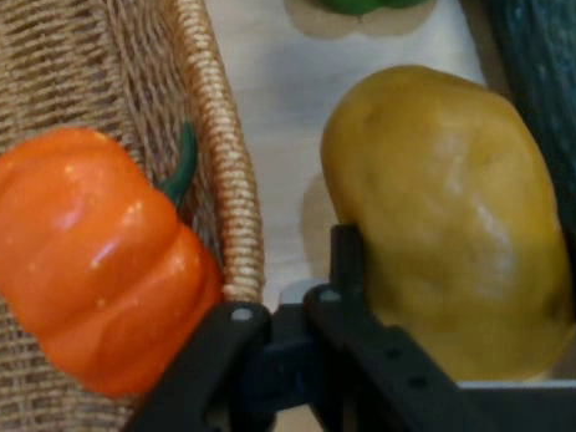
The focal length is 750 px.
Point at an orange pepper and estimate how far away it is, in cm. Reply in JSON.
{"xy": [88, 253], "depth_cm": 20.1}
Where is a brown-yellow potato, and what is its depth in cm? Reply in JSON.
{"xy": [448, 216], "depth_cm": 16.7}
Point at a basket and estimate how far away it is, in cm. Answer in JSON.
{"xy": [218, 120], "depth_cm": 22.0}
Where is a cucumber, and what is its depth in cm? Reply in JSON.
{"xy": [565, 70], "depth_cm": 26.0}
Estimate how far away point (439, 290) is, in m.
0.17
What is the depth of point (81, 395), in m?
0.27
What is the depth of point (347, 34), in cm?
30.8
